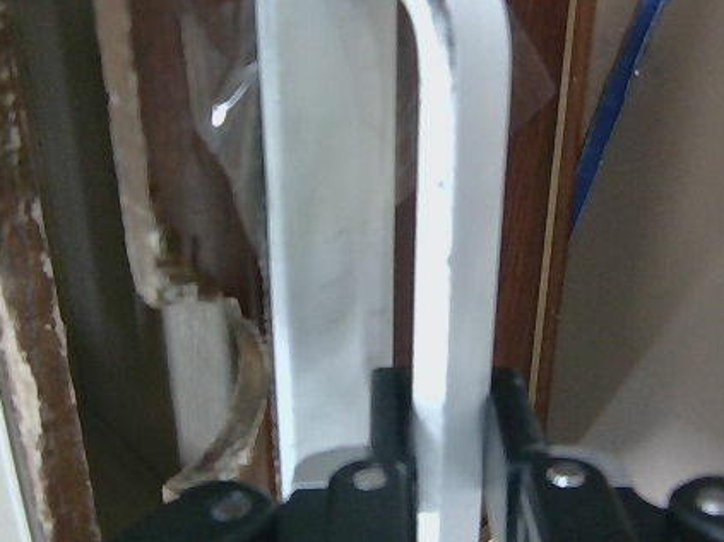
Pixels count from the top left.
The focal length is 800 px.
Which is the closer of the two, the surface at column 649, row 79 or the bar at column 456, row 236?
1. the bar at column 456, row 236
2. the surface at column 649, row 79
1.
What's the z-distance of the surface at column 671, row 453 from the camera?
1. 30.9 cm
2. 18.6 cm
1.
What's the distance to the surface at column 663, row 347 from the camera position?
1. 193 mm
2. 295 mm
2.
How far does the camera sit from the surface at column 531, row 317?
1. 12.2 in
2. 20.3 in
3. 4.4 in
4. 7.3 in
1.
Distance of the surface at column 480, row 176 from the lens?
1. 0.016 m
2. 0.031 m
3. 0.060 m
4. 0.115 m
4.
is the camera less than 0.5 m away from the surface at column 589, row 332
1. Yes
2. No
1.
